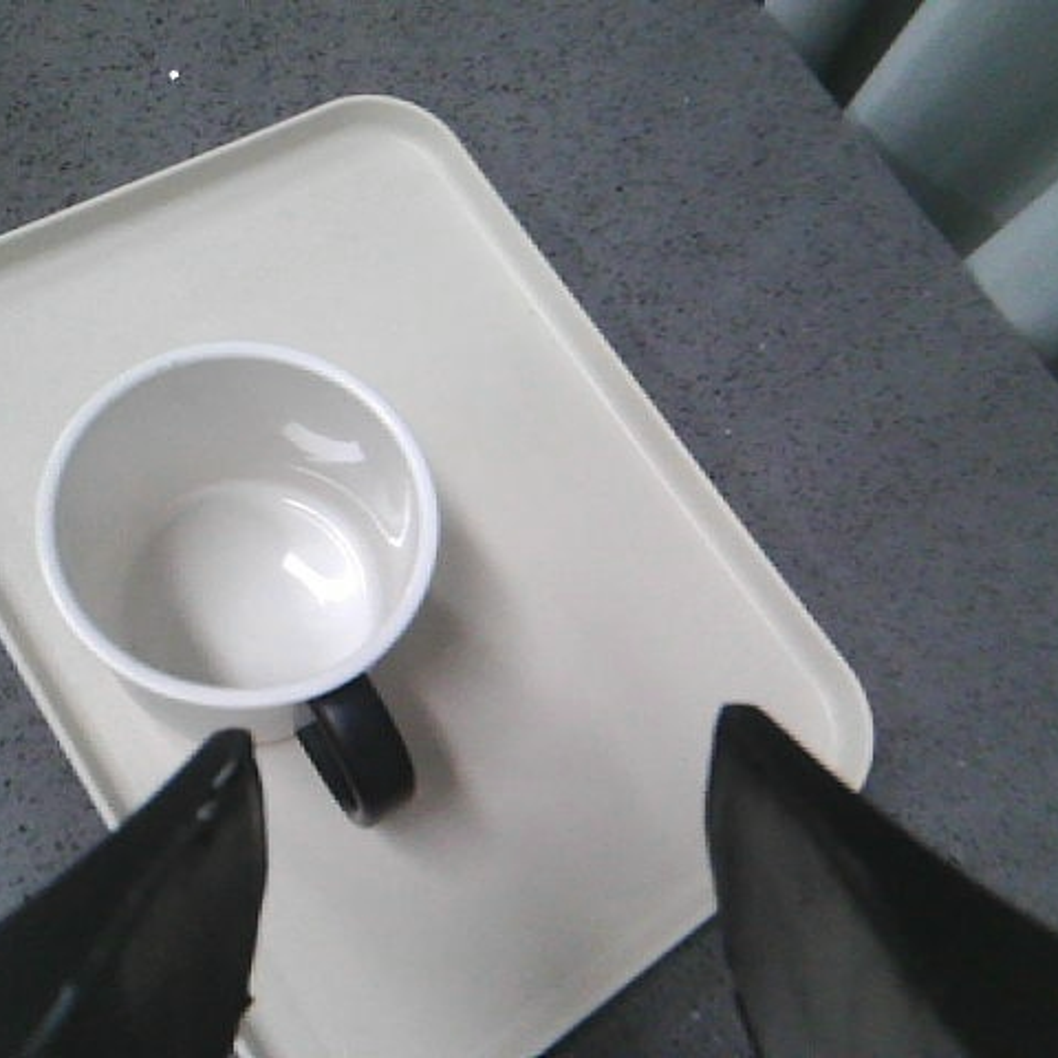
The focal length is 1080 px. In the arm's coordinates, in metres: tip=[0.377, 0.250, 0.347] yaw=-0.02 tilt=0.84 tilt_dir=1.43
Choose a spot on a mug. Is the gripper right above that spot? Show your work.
Mug: at (239, 523)
Spot straight below the gripper: (399, 961)
Gap right in the image ≈ -0.053 m
Gap up in the image ≈ 0.127 m
Image right, in the arm's axes = (cos(yaw), sin(yaw)) = (cos(-0.02), sin(-0.02)) = (1.000, -0.020)
Image up, in the arm's axes = (-sin(yaw), cos(yaw)) = (0.020, 1.000)
Move = gap right × image right + gap up × image up = -0.053 × (1.000, -0.020) + 0.127 × (0.020, 1.000) = (-0.050, 0.128) m
Goal = tip + move = (0.377, 0.250) + (-0.050, 0.128) = (0.327, 0.378) m
Distance to move = √((-0.050)² + 0.128²) = 0.137 m
Lined up (within 0.02 m)? 0.137 ≥ 0.02, so no
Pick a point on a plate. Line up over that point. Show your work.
Plate: at (638, 596)
Spot straight below the gripper: (399, 961)
Gap right in the image ≈ 0.078 m
Gap up in the image ≈ 0.110 m
Image right, in the arm's axes = (cos(yaw), sin(yaw)) = (cos(-0.02), sin(-0.02)) = (1.000, -0.020)
Image up, in the arm's axes = (-sin(yaw), cos(yaw)) = (0.020, 1.000)
Move = gap right × image right + gap up × image up = 0.078 × (1.000, -0.020) + 0.110 × (0.020, 1.000) = (0.080, 0.108) m
Goal = tip + move = (0.377, 0.250) + (0.080, 0.108) = (0.457, 0.358) m
Distance to move = √(0.080² + 0.108²) = 0.134 m
Lined up already (within 0.02 m)? 0.134 ≥ 0.02, so no
